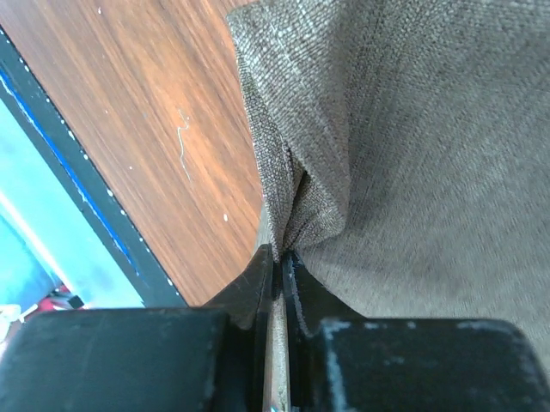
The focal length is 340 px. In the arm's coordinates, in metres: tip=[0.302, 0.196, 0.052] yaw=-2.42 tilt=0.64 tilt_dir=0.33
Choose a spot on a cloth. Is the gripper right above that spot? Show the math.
Cloth: pixel (398, 112)
Going straight down, the gripper lands at: (327, 202)
Gap right in the image ≈ 0.031 m
Gap up in the image ≈ 0.062 m
Image right, in the arm's axes = (cos(yaw), sin(yaw)) = (cos(-2.42), sin(-2.42)) = (-0.751, -0.661)
Image up, in the arm's axes = (-sin(yaw), cos(yaw)) = (0.661, -0.751)
Move = gap right × image right + gap up × image up = 0.031 × (-0.751, -0.661) + 0.062 × (0.661, -0.751) = (0.018, -0.067) m
Goal = tip + move = (0.302, 0.196) + (0.018, -0.067) = (0.320, 0.129) m
Length of the move = √(0.018² + (-0.067)²) = 0.069 m
Lined up (within 0.02 m)? 0.069 ≥ 0.02, so no
